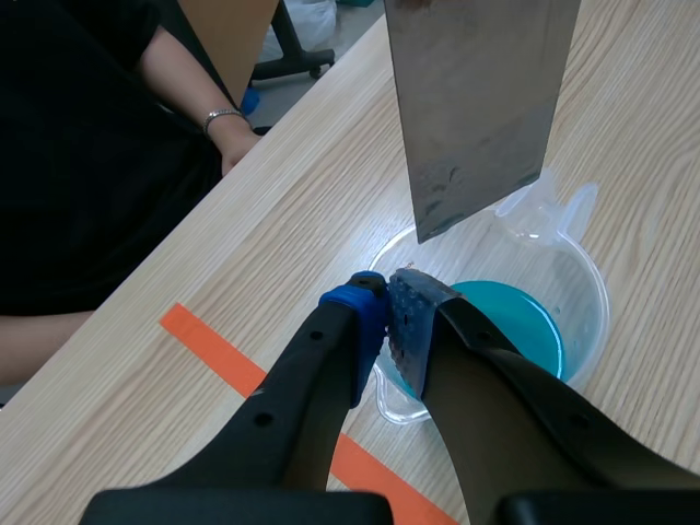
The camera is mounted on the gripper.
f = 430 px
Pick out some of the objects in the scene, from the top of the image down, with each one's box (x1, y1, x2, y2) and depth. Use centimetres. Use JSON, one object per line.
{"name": "metal cleaver blade", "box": [385, 0, 580, 243], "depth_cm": 9.6}
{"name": "clear plastic bag", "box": [258, 0, 337, 61], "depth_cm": 168.0}
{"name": "clear plastic bowl", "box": [371, 171, 609, 424], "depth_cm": 19.3}
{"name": "orange tape strip", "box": [161, 304, 457, 525], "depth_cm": 23.2}

